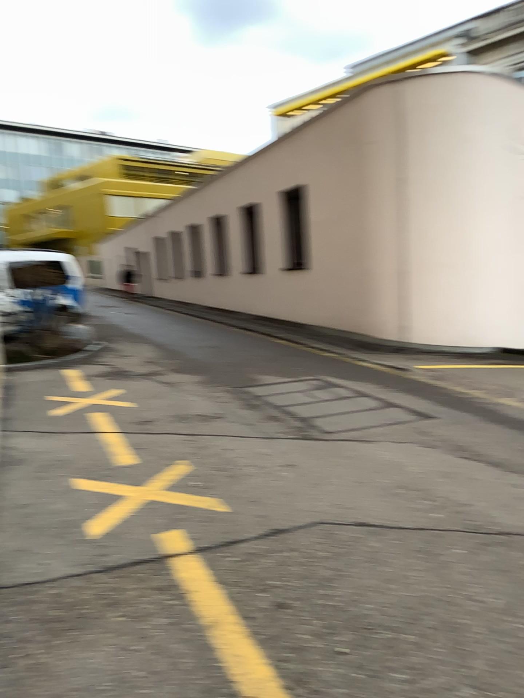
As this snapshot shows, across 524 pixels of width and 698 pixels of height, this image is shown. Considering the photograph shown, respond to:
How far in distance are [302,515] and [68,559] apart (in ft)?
4.35

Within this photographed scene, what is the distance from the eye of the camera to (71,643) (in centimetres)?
228

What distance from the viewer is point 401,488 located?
379 centimetres

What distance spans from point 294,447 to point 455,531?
5.59ft

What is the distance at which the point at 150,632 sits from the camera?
2348mm

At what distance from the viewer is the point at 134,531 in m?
3.25

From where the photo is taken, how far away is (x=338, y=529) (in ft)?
10.6

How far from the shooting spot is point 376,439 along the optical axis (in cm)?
481

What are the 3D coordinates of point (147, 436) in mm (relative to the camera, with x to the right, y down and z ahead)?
(-981, 822, 4996)

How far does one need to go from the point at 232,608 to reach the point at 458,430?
3053 millimetres

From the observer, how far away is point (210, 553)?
3.01 meters

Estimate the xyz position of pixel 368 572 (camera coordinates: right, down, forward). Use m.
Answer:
(0.52, 1.11, 2.78)

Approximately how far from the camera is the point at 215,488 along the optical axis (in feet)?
12.7

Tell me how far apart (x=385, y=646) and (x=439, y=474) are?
194cm

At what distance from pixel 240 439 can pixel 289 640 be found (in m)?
2.66

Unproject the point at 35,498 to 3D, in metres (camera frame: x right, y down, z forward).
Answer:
(-1.45, 1.01, 3.71)

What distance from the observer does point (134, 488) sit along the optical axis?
153 inches
